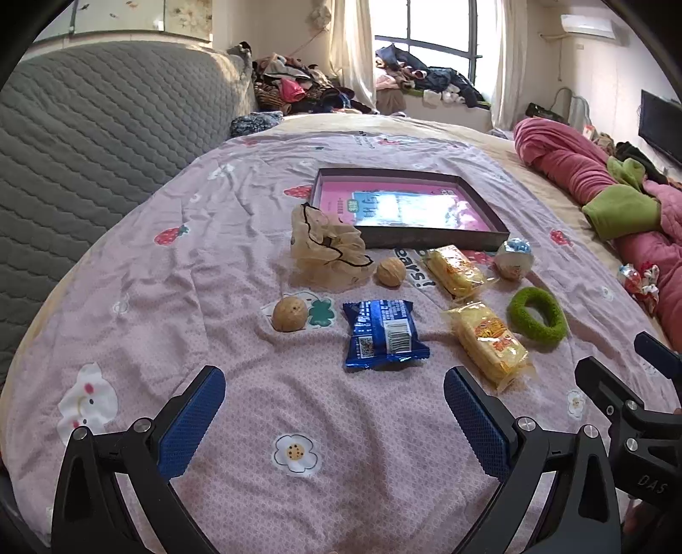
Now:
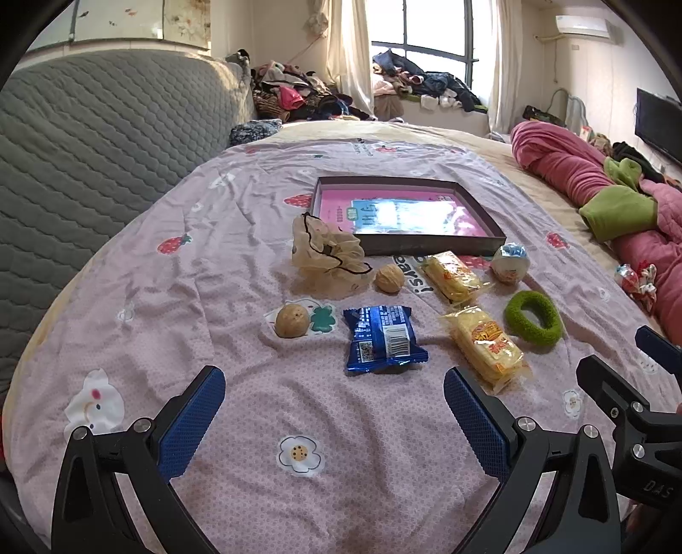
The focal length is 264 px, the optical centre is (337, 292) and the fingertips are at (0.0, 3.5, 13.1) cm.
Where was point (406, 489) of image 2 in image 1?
[405, 490]
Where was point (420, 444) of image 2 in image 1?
[421, 444]
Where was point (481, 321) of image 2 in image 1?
[484, 317]
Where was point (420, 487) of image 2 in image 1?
[420, 489]
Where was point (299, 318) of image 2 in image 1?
[296, 311]
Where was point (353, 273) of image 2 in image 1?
[353, 266]
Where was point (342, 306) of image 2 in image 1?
[342, 299]
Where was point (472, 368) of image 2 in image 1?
[475, 366]
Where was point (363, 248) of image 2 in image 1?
[364, 240]
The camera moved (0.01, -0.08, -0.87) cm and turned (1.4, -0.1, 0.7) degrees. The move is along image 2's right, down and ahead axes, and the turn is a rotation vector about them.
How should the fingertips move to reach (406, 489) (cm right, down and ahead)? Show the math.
Same point in image 1: (405, 490)
Lens distortion: too large to triangulate
Depth ≈ 14.1 cm
Right of the camera ≈ 4.8 cm
Down from the camera ≈ 13.7 cm
Offset = (right, down, depth) − fingertips = (4.8, 13.7, 14.1) − (0.0, 3.5, 13.1) = (4.8, 10.2, 1.0) cm
If I closed now, would that point be between the fingertips? no
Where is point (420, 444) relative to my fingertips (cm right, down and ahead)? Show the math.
Same point in image 1: (421, 444)
Lens distortion: too large to triangulate
Depth ≈ 16.5 cm
Right of the camera ≈ 6.2 cm
Down from the camera ≈ 11.3 cm
Offset = (right, down, depth) − fingertips = (6.2, 11.3, 16.5) − (0.0, 3.5, 13.1) = (6.2, 7.8, 3.4) cm
If I closed now, would that point be between the fingertips? no
